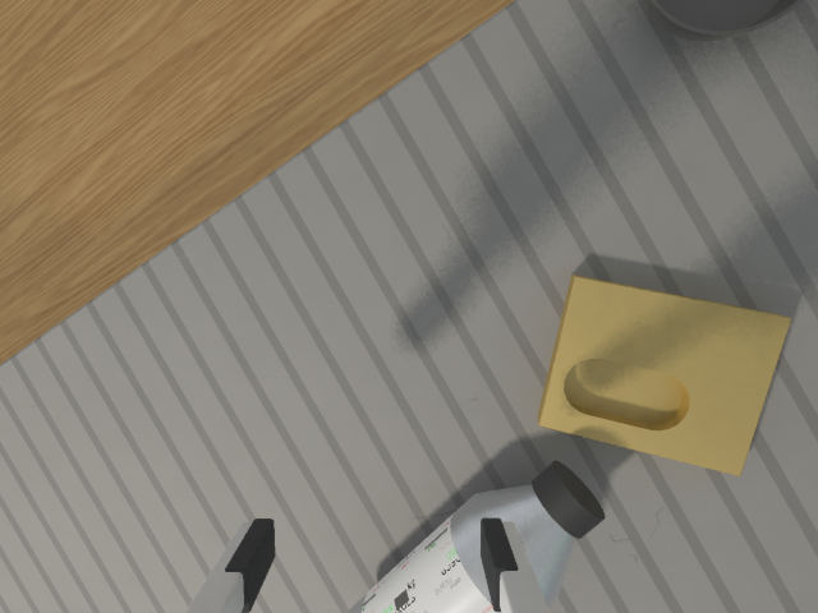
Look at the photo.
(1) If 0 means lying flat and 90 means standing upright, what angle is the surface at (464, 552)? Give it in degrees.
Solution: 46°.
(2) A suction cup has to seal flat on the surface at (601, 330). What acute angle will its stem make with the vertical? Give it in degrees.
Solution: 0°.
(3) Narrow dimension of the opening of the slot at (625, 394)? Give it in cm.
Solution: 2.7 centimetres.
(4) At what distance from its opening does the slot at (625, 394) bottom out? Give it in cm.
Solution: 1.0 centimetres.
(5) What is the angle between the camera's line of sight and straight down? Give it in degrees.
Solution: 14°.
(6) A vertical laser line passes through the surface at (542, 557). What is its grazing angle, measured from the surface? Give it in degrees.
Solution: 61°.
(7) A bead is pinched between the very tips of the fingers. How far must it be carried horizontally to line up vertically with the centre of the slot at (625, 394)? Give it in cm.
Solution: 10.5 centimetres.
